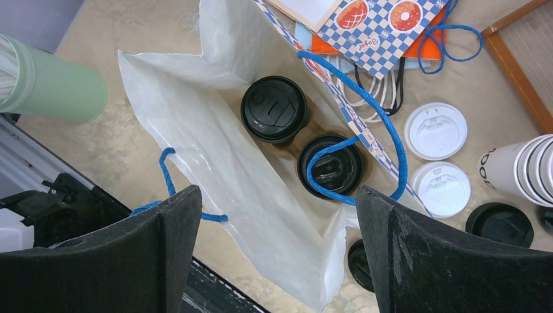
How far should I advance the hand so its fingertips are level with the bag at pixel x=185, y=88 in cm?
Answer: 19.0 cm.
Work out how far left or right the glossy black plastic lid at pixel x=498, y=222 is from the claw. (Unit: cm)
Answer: Right 32.7 cm.
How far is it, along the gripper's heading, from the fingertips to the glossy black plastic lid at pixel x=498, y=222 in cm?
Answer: 10.9 cm.
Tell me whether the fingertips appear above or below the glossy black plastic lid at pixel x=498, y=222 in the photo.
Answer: Above.
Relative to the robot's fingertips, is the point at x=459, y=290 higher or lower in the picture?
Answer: Lower.
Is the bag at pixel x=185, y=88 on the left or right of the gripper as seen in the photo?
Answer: Left.
